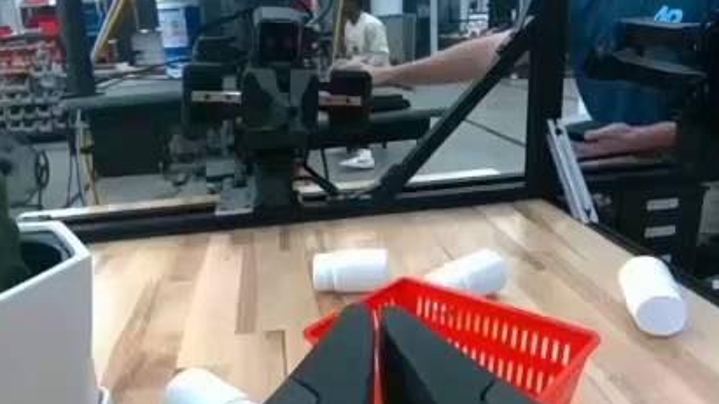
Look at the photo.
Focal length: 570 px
Of the spot at <522, 21> and the spot at <718, 315>, which has the smaller depth? -> The spot at <718, 315>
Could you check which is nearer to the camera, the spot at <411, 327> or the spot at <0, 359>? -> The spot at <411, 327>
how far is it the spot at <397, 387> to the spot at <522, 21>
Use cm. -> 73.5cm
Depth-wise, which is further back, the spot at <520, 167> or the spot at <397, 387>? -> The spot at <520, 167>
The spot at <520, 167> and the spot at <718, 315>: distance, in cm? -> 42.6cm
Depth to the spot at <322, 208>, please. Use cm. -> 73.9cm
How far is the spot at <0, 359> from the spot at <411, 327>, in cm? -> 25.1cm
